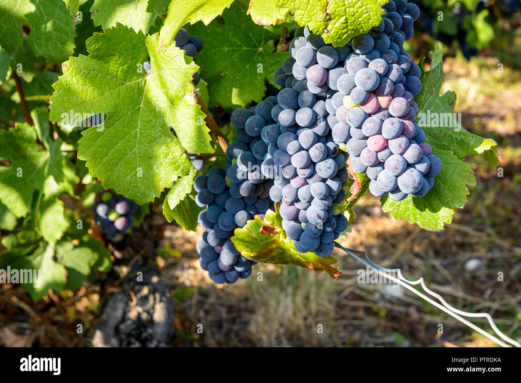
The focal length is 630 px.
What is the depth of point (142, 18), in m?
0.437
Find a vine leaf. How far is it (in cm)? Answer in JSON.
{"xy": [451, 160], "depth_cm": 41.9}
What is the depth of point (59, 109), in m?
0.414
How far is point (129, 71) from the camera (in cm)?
43.0
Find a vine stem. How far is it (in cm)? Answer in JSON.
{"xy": [213, 125], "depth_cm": 46.3}
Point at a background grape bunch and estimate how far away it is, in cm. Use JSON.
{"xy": [233, 199], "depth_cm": 47.2}
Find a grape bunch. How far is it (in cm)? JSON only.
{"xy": [303, 146], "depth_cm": 41.3}
